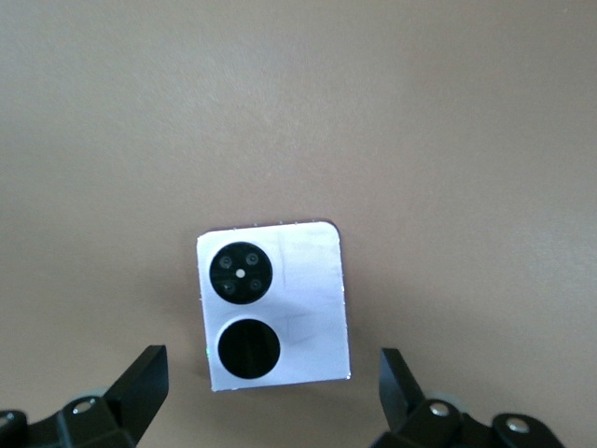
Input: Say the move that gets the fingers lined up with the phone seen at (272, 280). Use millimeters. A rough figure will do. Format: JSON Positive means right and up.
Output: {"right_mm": -4, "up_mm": 27}
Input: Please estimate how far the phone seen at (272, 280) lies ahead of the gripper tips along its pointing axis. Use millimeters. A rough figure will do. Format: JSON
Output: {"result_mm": 31}
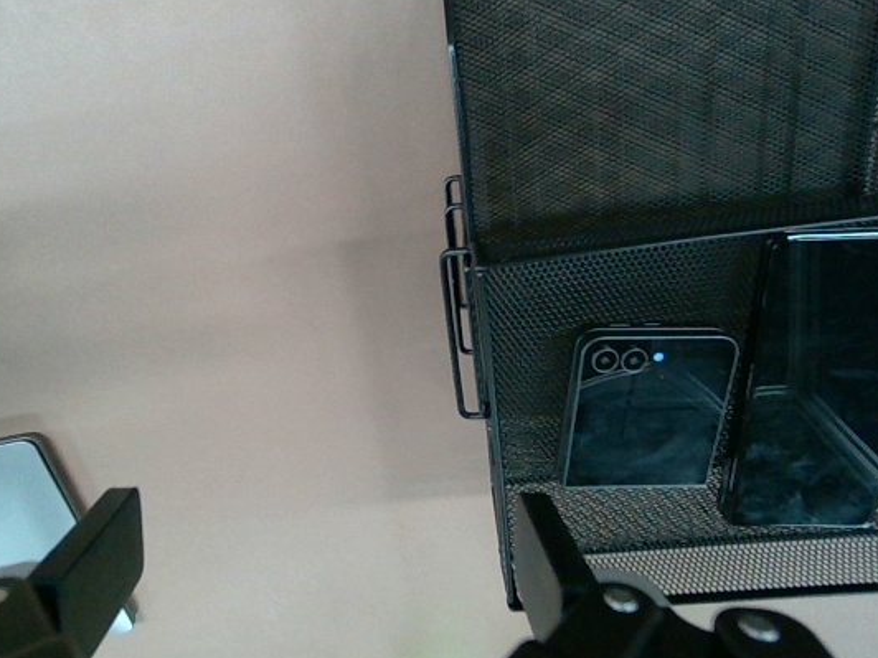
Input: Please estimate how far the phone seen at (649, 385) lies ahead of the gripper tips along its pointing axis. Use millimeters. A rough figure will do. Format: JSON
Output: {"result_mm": 128}
